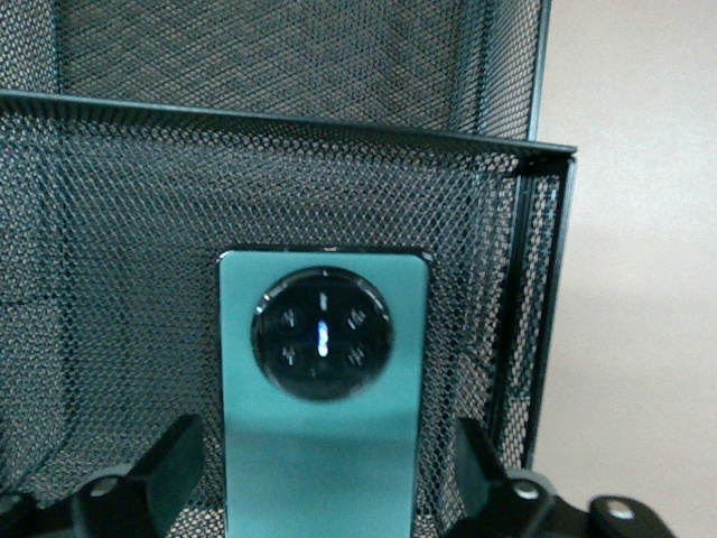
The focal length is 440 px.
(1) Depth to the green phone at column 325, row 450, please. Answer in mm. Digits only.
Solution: 153
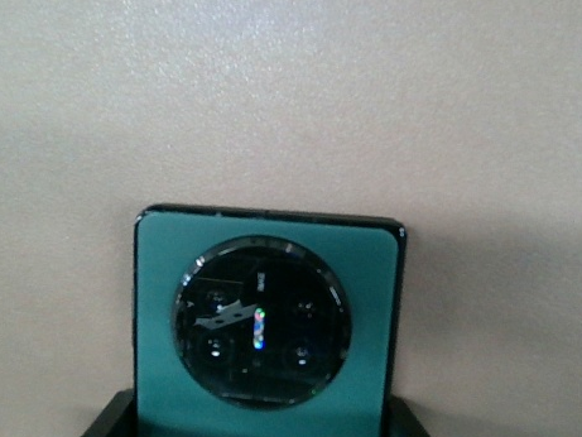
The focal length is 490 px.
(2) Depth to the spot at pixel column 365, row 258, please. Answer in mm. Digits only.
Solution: 124
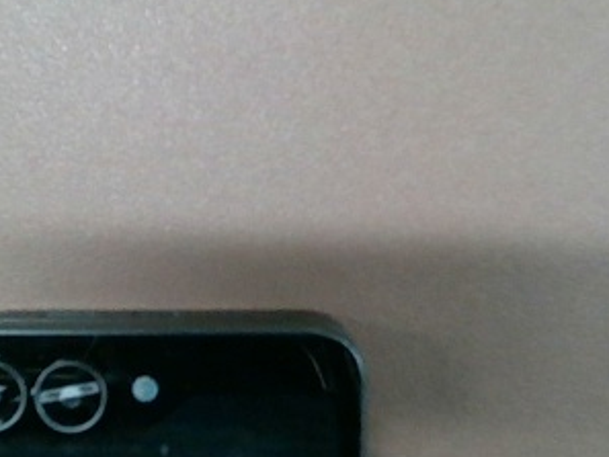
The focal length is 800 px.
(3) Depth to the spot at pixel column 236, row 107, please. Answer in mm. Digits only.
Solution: 141
